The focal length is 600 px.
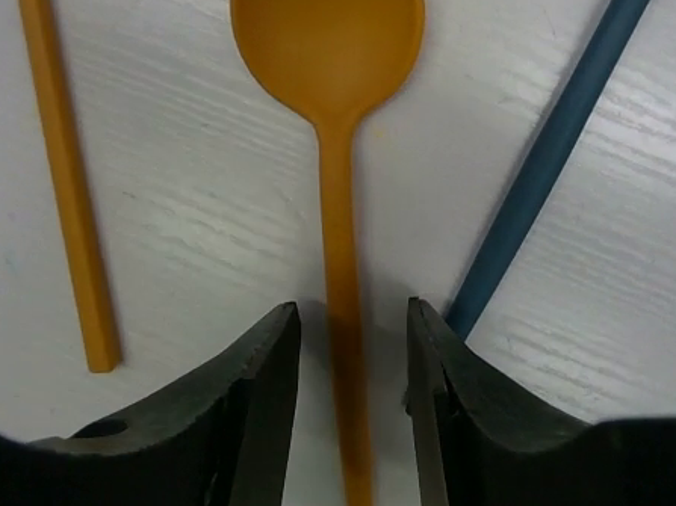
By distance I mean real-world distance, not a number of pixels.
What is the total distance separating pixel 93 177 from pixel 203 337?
0.049 meters

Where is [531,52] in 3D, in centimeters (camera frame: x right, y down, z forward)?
(4.4, -4.6, 13.3)

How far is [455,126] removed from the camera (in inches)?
5.46

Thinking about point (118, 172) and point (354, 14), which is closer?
point (354, 14)

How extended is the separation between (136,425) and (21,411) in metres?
0.112

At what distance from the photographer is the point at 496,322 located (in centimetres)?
15.0

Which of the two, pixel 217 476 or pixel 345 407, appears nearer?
pixel 217 476

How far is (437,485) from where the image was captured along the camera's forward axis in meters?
0.073

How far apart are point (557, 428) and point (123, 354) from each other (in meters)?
0.123

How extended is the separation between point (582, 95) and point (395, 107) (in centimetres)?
4.2

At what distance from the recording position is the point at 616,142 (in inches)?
5.35

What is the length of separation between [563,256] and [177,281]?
0.318 ft

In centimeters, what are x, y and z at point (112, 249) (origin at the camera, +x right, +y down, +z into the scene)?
(-5.7, -0.1, 15.5)

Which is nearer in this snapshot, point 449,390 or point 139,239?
point 449,390

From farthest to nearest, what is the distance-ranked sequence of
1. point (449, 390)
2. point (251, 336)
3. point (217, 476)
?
point (251, 336) → point (449, 390) → point (217, 476)

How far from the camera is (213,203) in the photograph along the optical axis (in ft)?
0.490

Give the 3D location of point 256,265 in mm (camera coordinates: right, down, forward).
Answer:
(-20, 3, 152)

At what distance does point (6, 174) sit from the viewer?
6.02 inches

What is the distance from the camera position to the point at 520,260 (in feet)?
0.476

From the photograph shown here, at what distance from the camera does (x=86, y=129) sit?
148 millimetres

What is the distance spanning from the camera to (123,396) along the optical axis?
0.166 metres

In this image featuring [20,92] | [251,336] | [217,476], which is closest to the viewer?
[217,476]

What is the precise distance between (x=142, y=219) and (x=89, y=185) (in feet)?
0.051
